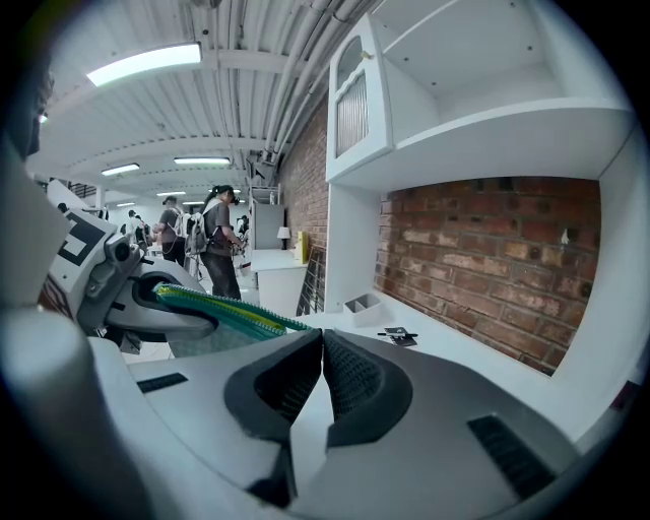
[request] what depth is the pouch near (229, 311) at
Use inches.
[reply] Approximately 4.6 inches.
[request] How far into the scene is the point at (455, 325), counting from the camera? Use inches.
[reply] Approximately 15.6 inches.
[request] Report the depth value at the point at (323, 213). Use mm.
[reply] Approximately 1296 millimeters.
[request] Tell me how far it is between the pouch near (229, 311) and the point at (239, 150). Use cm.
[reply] Approximately 406.9 centimeters.
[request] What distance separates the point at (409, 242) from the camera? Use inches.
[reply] Approximately 22.4 inches.
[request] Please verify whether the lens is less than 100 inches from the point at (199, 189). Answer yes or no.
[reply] No.
